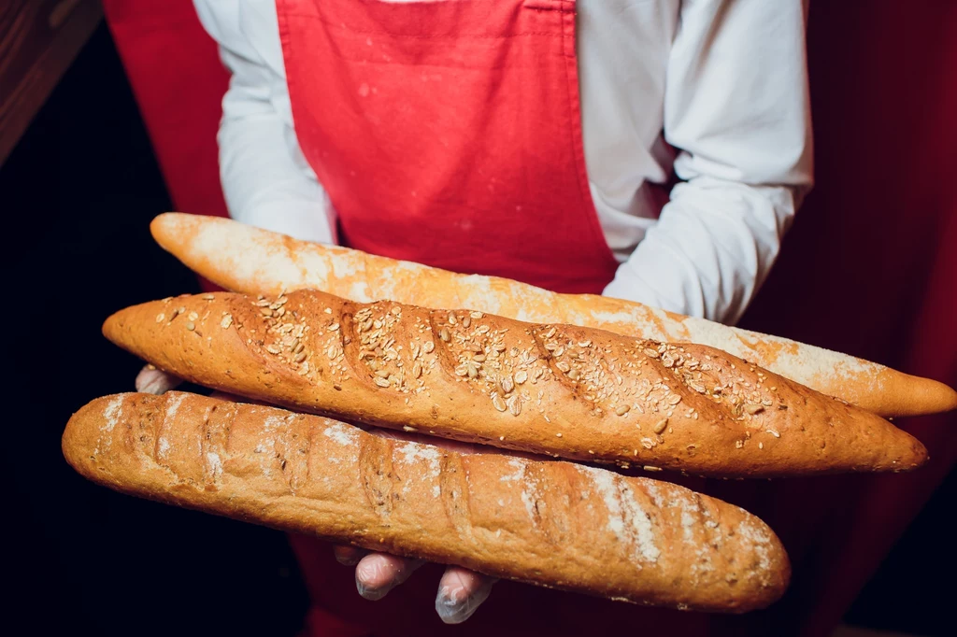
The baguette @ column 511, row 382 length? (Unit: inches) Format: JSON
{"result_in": 20.1}
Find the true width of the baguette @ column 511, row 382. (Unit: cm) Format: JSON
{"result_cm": 7.6}
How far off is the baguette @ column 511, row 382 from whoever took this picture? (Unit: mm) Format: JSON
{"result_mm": 566}
